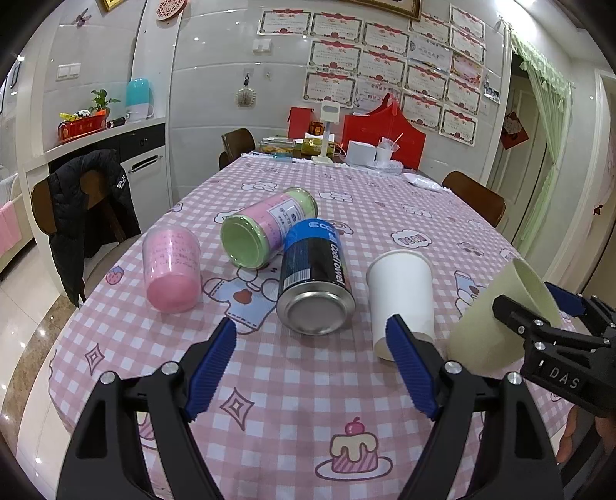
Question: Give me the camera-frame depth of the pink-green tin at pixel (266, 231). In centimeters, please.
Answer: 24.9cm.

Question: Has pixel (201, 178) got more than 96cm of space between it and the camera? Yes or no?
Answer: Yes.

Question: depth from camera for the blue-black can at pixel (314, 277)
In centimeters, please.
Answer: It's roughly 18.1cm from the lens.

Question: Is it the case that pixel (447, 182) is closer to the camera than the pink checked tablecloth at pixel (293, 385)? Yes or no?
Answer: No.

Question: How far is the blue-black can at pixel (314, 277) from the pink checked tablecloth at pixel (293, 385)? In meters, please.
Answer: Somewhere around 0.088m.

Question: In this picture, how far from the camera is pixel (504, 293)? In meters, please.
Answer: About 0.132m from the camera.

